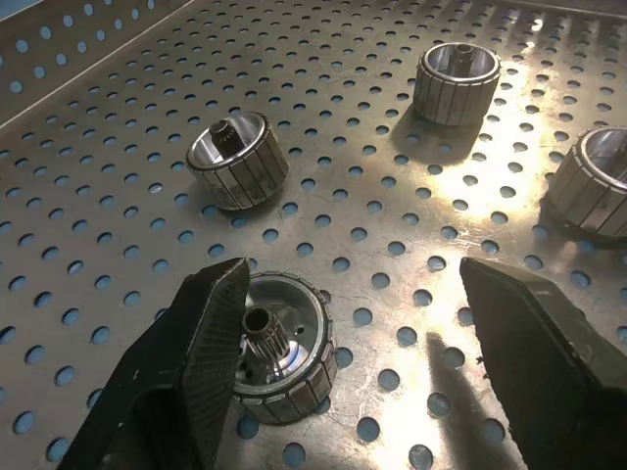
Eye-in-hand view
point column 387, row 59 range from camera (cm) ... 22.4
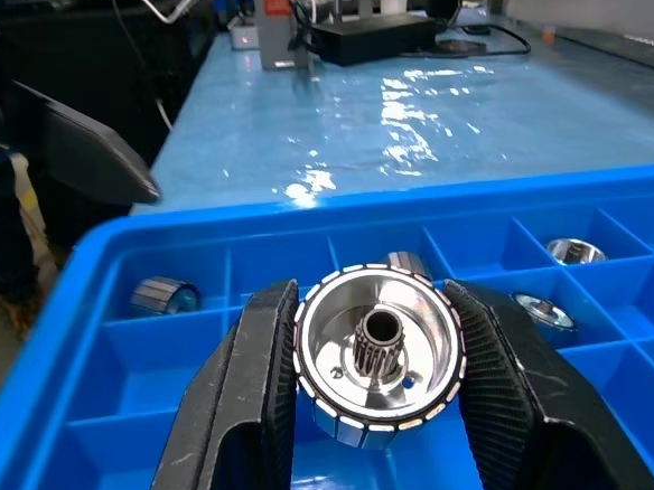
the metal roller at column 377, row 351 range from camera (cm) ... 7.9
